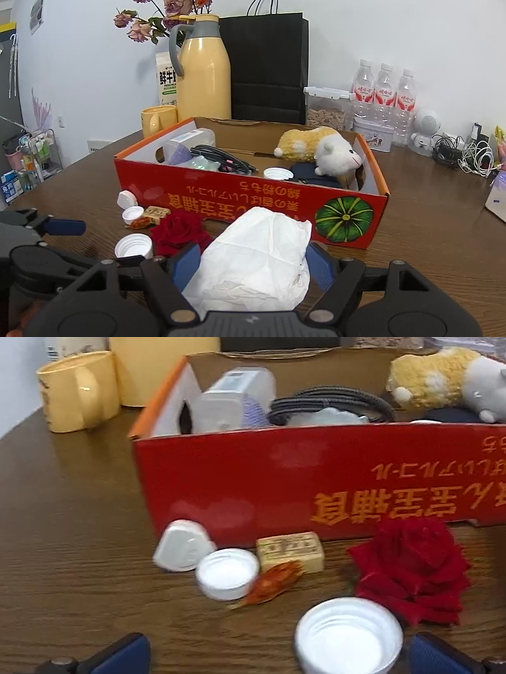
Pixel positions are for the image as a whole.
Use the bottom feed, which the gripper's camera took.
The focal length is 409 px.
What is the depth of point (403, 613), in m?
0.17
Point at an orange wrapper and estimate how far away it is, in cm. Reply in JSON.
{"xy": [275, 586], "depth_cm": 18.9}
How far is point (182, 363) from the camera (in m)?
0.33
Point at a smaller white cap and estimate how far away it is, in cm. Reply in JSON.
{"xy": [226, 572], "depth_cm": 19.6}
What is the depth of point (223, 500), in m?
0.20
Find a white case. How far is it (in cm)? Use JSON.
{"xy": [181, 545], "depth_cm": 20.1}
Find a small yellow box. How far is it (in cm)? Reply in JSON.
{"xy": [290, 551], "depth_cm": 20.5}
